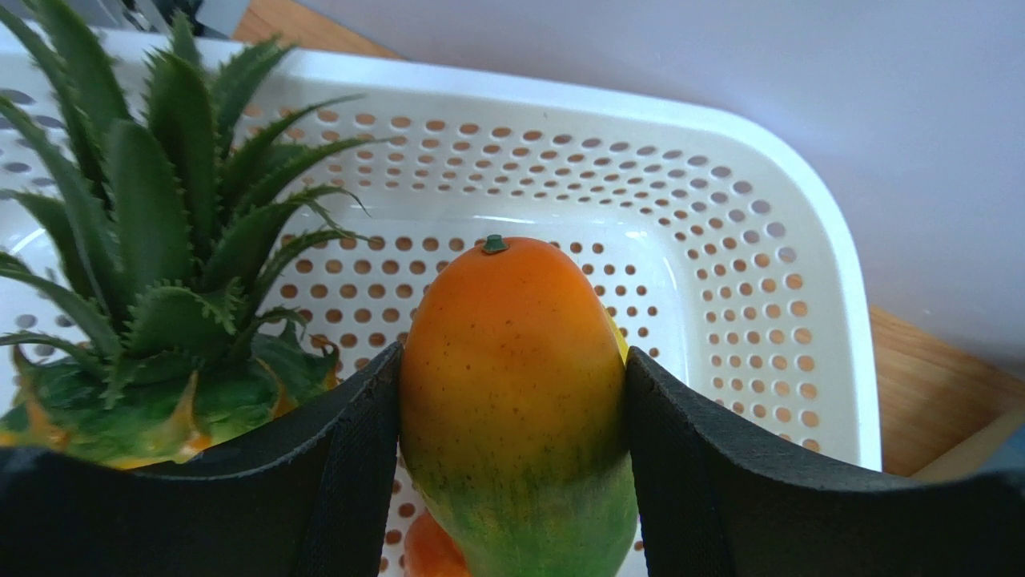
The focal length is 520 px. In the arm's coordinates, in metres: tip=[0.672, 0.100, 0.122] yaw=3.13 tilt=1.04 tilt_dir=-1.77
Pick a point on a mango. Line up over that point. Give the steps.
Mango: pixel (517, 301)
Spot straight below the gripper: (517, 359)
Gap right in the picture ≈ -0.007 m
Gap up in the picture ≈ 0.014 m
Picture right, in the arm's axes = (cos(yaw), sin(yaw)) = (cos(3.13), sin(3.13)) = (-1.000, 0.012)
Picture up, in the arm's axes = (-sin(yaw), cos(yaw)) = (-0.012, -1.000)
Move = gap right × picture right + gap up × picture up = -0.007 × (-1.000, 0.012) + 0.014 × (-0.012, -1.000) = (0.007, -0.014) m
New position = tip + move = (0.672, 0.100) + (0.007, -0.014) = (0.679, 0.086) m
Distance to move = √(0.007² + (-0.014)²) = 0.016 m
Lined up before moving (within 0.02 m)? 0.016 < 0.02, so yes
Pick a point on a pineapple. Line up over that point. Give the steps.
Pineapple: pixel (145, 240)
Spot straight below the gripper: (517, 359)
Gap right in the picture ≈ -0.091 m
Gap up in the picture ≈ 0.025 m
Picture right, in the arm's axes = (cos(yaw), sin(yaw)) = (cos(3.13), sin(3.13)) = (-1.000, 0.012)
Picture up, in the arm's axes = (-sin(yaw), cos(yaw)) = (-0.012, -1.000)
Move = gap right × picture right + gap up × picture up = -0.091 × (-1.000, 0.012) + 0.025 × (-0.012, -1.000) = (0.091, -0.026) m
New position = tip + move = (0.672, 0.100) + (0.091, -0.026) = (0.763, 0.074) m
Distance to move = √(0.091² + (-0.026)²) = 0.095 m
Lined up before moving (within 0.02 m)? 0.095 ≥ 0.02, so no
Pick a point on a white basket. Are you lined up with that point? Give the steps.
White basket: pixel (769, 180)
Spot straight below the gripper: (517, 359)
Gap right in the picture ≈ 0.108 m
Gap up in the picture ≈ 0.071 m
Picture right, in the arm's axes = (cos(yaw), sin(yaw)) = (cos(3.13), sin(3.13)) = (-1.000, 0.012)
Picture up, in the arm's axes = (-sin(yaw), cos(yaw)) = (-0.012, -1.000)
Move = gap right × picture right + gap up × picture up = 0.108 × (-1.000, 0.012) + 0.071 × (-0.012, -1.000) = (-0.109, -0.070) m
New position = tip + move = (0.672, 0.100) + (-0.109, -0.070) = (0.563, 0.030) m
Distance to move = √((-0.109)² + (-0.070)²) = 0.130 m
Lined up (within 0.02 m)? 0.130 ≥ 0.02, so no
